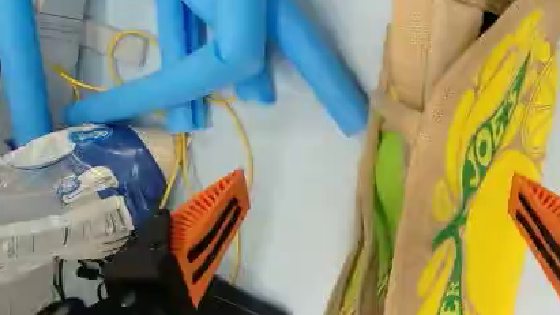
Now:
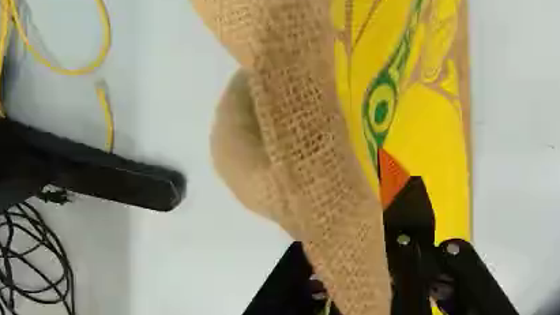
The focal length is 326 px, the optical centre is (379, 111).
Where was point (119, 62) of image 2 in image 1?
[254, 203]
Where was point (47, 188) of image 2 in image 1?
hidden
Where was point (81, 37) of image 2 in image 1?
hidden
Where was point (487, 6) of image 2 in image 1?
out of view
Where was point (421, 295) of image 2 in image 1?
on the gripper
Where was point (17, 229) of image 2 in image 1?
out of view
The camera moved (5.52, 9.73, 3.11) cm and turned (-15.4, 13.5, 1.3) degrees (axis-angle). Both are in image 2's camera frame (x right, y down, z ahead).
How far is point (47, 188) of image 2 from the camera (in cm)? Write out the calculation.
Match in image 1: hidden, so can't triangulate
Depth ≈ 58.1 cm
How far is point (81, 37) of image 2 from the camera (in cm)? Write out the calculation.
Match in image 1: hidden, so can't triangulate
Depth ≈ 50.2 cm
